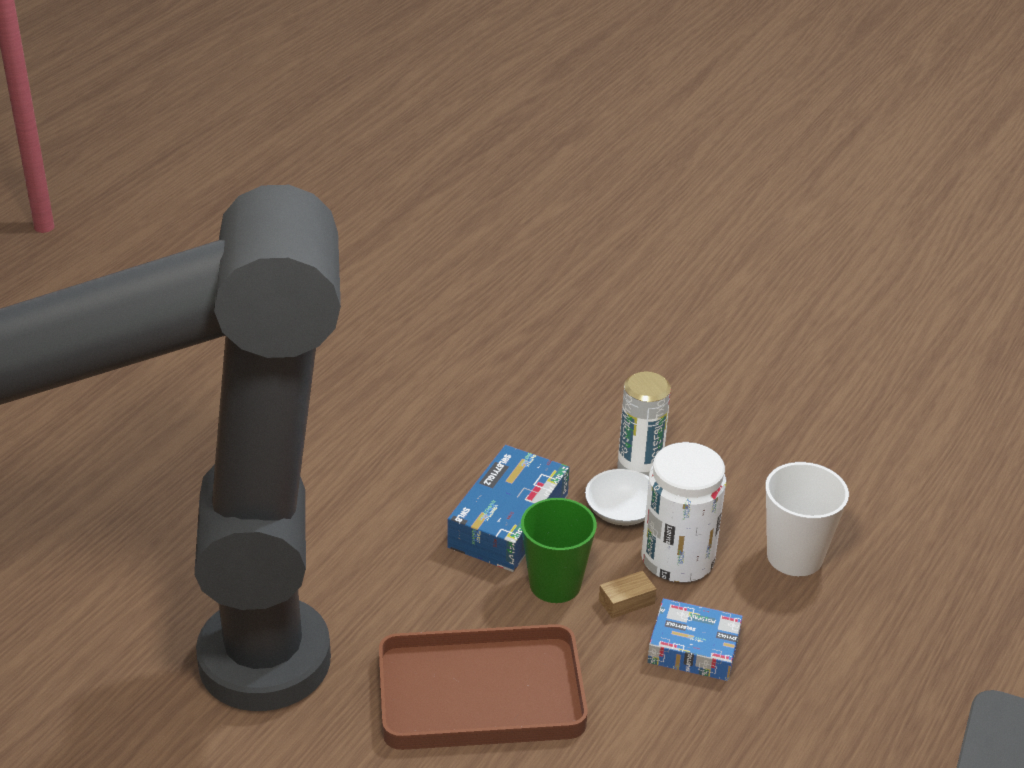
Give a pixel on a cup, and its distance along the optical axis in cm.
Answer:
[798,533], 177.4 cm

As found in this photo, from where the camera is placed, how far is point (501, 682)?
169.2cm

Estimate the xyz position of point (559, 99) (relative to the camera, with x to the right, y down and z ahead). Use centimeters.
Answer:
(7.7, -45.9, 266.1)

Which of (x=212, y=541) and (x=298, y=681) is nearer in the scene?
(x=212, y=541)

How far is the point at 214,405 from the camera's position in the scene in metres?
2.035

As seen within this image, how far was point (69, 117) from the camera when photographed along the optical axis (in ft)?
8.463

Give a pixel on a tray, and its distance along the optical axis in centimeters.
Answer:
(481,687), 168.6 centimeters

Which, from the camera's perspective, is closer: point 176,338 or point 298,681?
point 176,338

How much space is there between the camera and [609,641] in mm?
1744

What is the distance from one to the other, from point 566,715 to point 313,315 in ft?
1.748

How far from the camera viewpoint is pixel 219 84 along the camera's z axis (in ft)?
8.772

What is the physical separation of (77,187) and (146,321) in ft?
3.660

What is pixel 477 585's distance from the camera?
180.4 centimetres

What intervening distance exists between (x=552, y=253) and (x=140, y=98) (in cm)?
77.3

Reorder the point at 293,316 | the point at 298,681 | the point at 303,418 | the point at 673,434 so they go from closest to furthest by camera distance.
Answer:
the point at 293,316 < the point at 303,418 < the point at 298,681 < the point at 673,434

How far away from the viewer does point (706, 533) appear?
1769mm

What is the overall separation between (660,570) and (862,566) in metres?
0.231

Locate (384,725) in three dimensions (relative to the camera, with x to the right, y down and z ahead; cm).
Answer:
(-12.5, 33.6, 162.1)

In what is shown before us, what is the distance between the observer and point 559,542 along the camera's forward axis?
1808 millimetres
